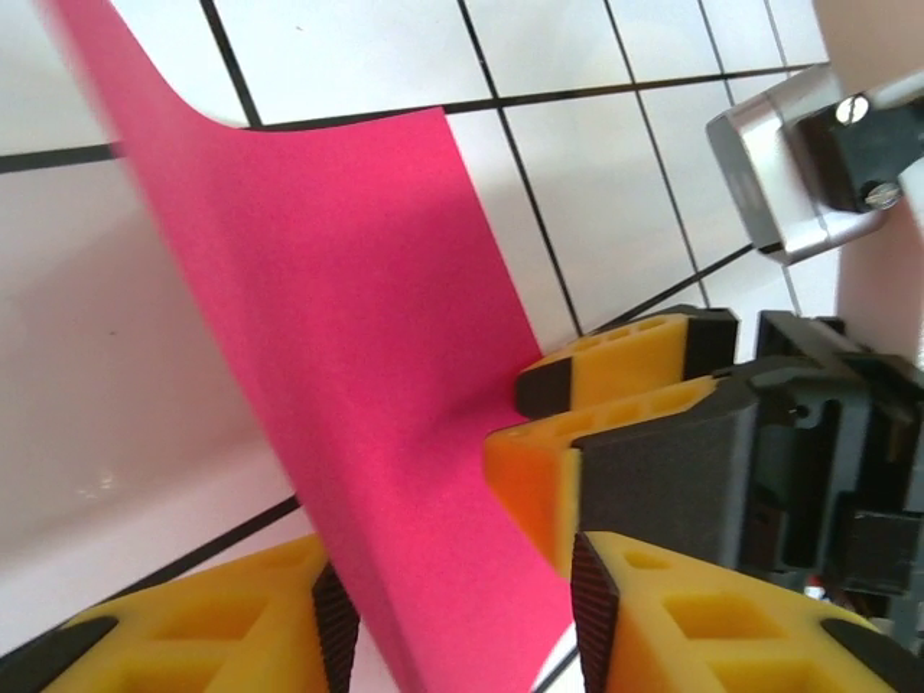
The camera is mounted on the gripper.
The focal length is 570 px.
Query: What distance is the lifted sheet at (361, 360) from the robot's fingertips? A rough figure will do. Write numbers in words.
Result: three inches
